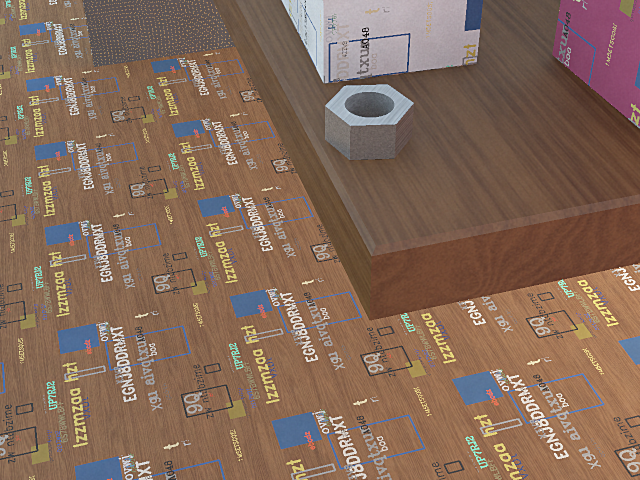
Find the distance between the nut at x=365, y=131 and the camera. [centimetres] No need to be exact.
32 centimeters
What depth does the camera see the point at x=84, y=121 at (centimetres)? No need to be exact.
207 centimeters
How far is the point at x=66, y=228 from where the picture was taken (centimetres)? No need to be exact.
178 centimeters
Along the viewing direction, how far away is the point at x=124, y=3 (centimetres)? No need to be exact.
218 centimeters
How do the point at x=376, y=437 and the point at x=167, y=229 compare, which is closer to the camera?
The point at x=376, y=437
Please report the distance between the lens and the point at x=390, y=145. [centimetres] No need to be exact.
32 centimeters
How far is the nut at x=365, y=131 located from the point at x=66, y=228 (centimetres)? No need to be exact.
154 centimeters
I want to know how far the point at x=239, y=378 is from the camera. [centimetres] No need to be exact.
149 centimeters
